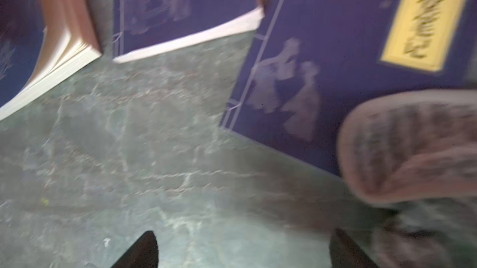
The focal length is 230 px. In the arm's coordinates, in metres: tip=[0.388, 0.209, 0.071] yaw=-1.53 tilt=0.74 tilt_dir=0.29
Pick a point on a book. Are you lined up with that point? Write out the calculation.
Book: at (370, 26)
Spot straight below the gripper: (263, 221)
Error right in the image ~ 0.078 m
Error up in the image ~ 0.123 m
Image right, in the arm's axes = (cos(yaw), sin(yaw)) = (cos(-1.53), sin(-1.53)) = (0.041, -0.999)
Image up, in the arm's axes = (-sin(yaw), cos(yaw)) = (0.999, 0.041)
Move = error right * image right + error up * image up = 0.078 * (0.041, -0.999) + 0.123 * (0.999, 0.041) = (0.126, -0.073) m
New position = tip + move = (0.388, 0.209) + (0.126, -0.073) = (0.514, 0.136) m
Distance to move = sqrt(0.126**2 + (-0.073)**2) = 0.146 m
Lined up (within 0.02 m)? 0.146 >= 0.02, so no
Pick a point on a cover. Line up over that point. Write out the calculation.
Cover: at (4, 18)
Spot straight below the gripper: (263, 221)
Error right in the image ~ -0.251 m
Error up in the image ~ 0.167 m
Image right, in the arm's axes = (cos(yaw), sin(yaw)) = (cos(-1.53), sin(-1.53)) = (0.041, -0.999)
Image up, in the arm's axes = (-sin(yaw), cos(yaw)) = (0.999, 0.041)
Move = error right * image right + error up * image up = -0.251 * (0.041, -0.999) + 0.167 * (0.999, 0.041) = (0.157, 0.258) m
New position = tip + move = (0.388, 0.209) + (0.157, 0.258) = (0.545, 0.467) m
Distance to move = sqrt(0.157**2 + 0.258**2) = 0.302 m
Lined up to begin with (within 0.02 m)? 0.302 >= 0.02, so no
